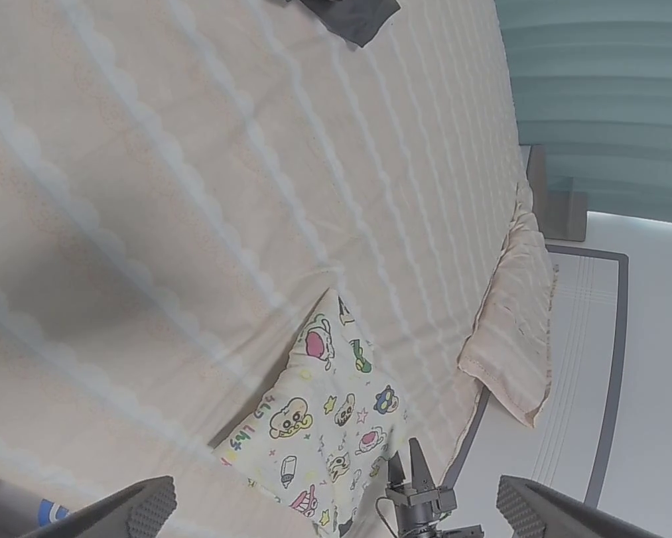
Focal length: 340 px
<question>Estimate the real-world distance between the point at column 284, row 440 and the point at column 312, row 412. Roughly is fine. Tell me briefly.</question>
<answer>Somewhere around 4 centimetres.</answer>
<question>The point at column 296, row 93 is how far from the camera? Roughly is fine. Tell me briefly.</question>
<answer>The camera is 33 centimetres from the point at column 296, row 93.</answer>
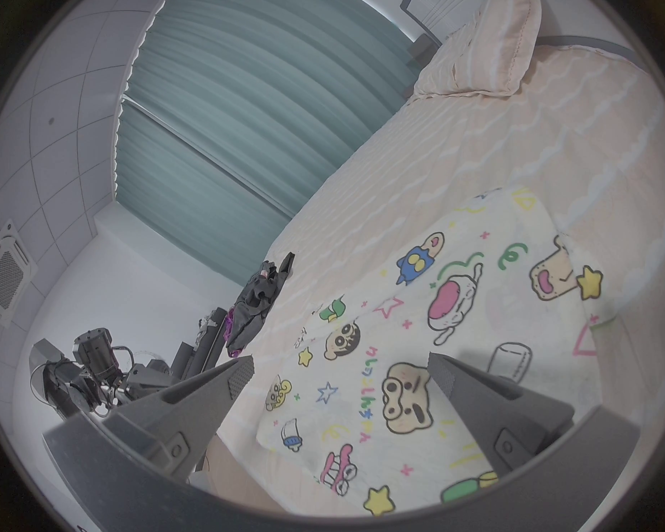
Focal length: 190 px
<question>Estimate the real-world distance between the point at column 390, row 410 and the point at column 178, row 313. Roughly is fine. Tell me briefly.</question>
<answer>Somewhere around 292 centimetres.</answer>
<question>The point at column 271, row 168 is how far from the camera? Roughly is fine. Tell me briefly.</question>
<answer>The camera is 147 centimetres from the point at column 271, row 168.</answer>
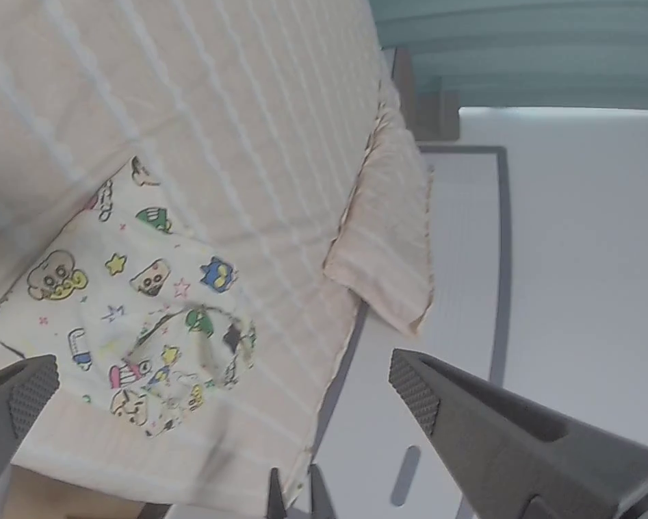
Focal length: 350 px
<question>Estimate the real-world distance between the point at column 272, row 294 and the point at column 483, row 51. Roughly is fine. Tell me briefly.</question>
<answer>Somewhere around 153 centimetres.</answer>
<question>The point at column 272, row 294 is how far from the camera? Roughly is fine. Tell me briefly.</question>
<answer>The camera is 63 centimetres from the point at column 272, row 294.</answer>
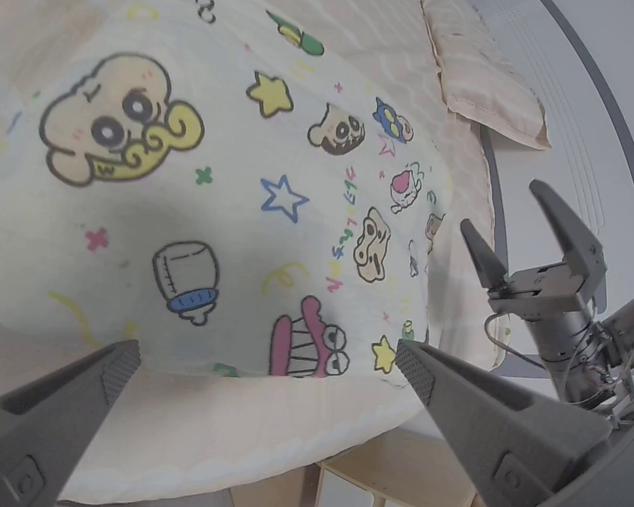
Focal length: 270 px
<question>Estimate the real-world distance between the point at column 149, row 55 and the point at column 269, row 379. Roughly is fine. Tell me briefly.</question>
<answer>Somewhere around 17 centimetres.</answer>
<question>The point at column 269, row 379 is how far from the camera? Roughly is fine. Tell me briefly.</question>
<answer>The camera is 15 centimetres from the point at column 269, row 379.</answer>
